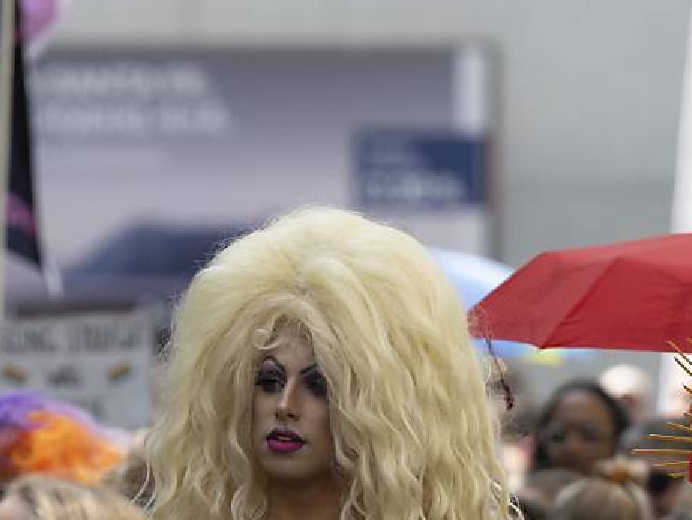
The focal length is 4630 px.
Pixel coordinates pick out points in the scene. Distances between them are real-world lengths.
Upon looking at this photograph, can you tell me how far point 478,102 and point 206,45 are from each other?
2988 millimetres

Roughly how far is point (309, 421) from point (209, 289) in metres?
0.44

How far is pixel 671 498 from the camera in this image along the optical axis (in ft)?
64.9

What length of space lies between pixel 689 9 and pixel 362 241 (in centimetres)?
4133

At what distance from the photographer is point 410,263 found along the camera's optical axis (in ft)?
29.1

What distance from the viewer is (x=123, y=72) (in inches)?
1956

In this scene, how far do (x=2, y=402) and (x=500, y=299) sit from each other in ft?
14.0

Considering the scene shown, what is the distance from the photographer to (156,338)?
117ft

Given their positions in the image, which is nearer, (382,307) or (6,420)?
(382,307)

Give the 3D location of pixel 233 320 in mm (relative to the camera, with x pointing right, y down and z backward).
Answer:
(-212, 114, -8719)

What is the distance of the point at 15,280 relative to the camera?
47264 mm

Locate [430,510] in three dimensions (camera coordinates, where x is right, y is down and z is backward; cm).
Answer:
(16, 46, -860)

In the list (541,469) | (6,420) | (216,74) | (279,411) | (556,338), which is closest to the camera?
(279,411)

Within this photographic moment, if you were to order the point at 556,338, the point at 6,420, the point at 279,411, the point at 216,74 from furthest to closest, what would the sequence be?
the point at 216,74
the point at 6,420
the point at 556,338
the point at 279,411

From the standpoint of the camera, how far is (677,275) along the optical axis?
1070 cm

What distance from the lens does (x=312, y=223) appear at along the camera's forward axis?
29.4ft

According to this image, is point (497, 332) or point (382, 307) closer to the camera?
point (382, 307)

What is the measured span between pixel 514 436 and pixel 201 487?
201cm

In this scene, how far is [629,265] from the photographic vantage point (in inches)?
427

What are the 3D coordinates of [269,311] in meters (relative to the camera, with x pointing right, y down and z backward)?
(-0.14, 0.10, -8.65)

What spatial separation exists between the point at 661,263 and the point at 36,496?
4.75 meters

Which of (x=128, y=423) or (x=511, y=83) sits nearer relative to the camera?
(x=128, y=423)

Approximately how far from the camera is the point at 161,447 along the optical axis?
29.1ft
